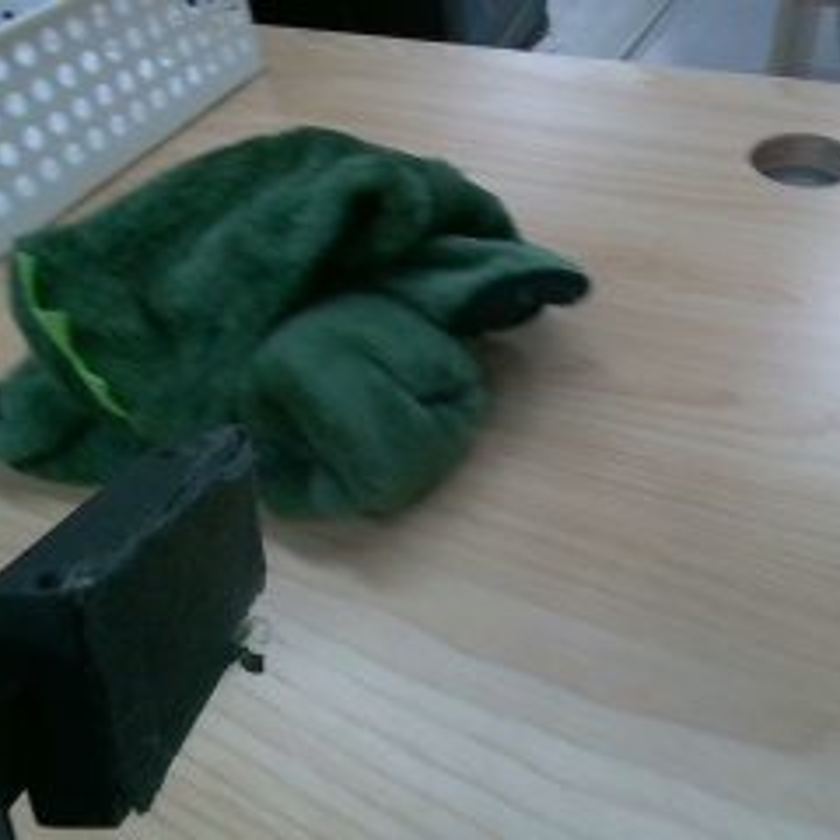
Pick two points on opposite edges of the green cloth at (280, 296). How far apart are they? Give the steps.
True size ≈ 10.0 cm
Edge pixels: (256, 454), (306, 132)
Size in the image = √((306 - 256)² + (454 - 132)²) = 326 px
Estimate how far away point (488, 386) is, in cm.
26.4
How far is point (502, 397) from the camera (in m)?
0.259
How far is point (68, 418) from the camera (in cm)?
23.2
